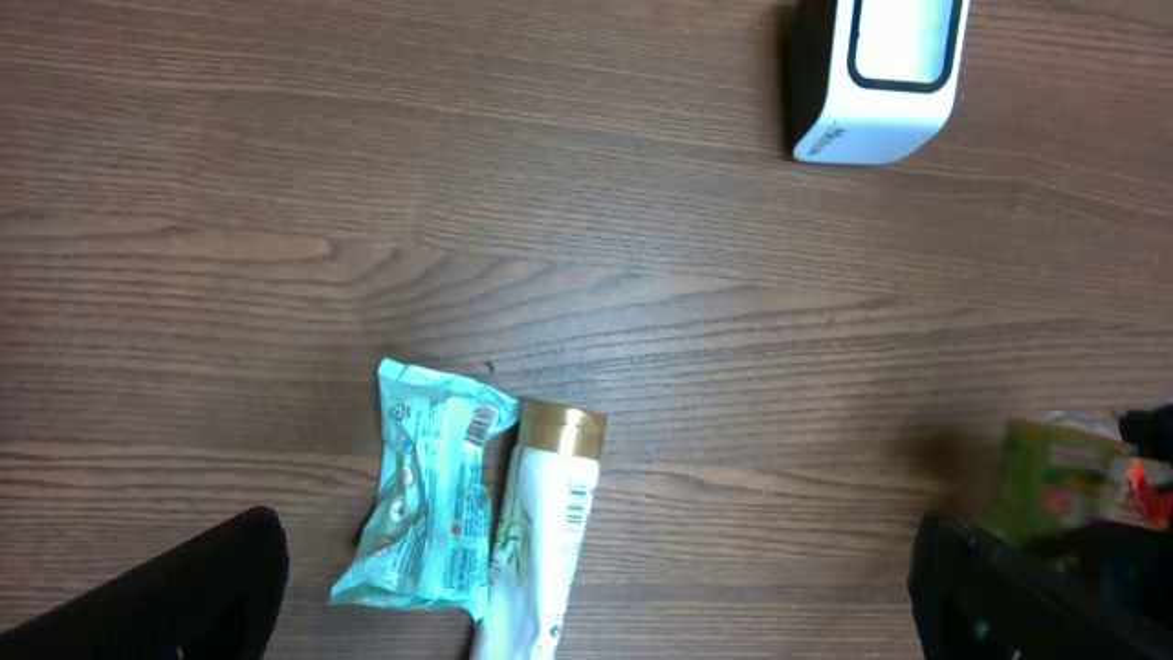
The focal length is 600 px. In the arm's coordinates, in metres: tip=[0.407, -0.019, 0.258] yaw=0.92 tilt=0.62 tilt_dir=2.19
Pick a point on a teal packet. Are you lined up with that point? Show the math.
Teal packet: pixel (416, 569)
Spot straight below the gripper: (494, 448)
Gap right in the picture ≈ -0.039 m
Gap up in the picture ≈ -0.060 m
Picture right, in the arm's axes = (cos(yaw), sin(yaw)) = (cos(0.92), sin(0.92)) = (0.606, 0.796)
Picture up, in the arm's axes = (-sin(yaw), cos(yaw)) = (-0.796, 0.606)
Move = gap right × picture right + gap up × picture up = -0.039 × (0.606, 0.796) + (-0.060) × (-0.796, 0.606) = (0.024, -0.067) m
Target = tip + move = (0.407, -0.019) + (0.024, -0.067) = (0.431, -0.086) m
Distance to move = √(0.024² + (-0.067)²) = 0.071 m
Lined up (within 0.02 m)? 0.071 ≥ 0.02, so no
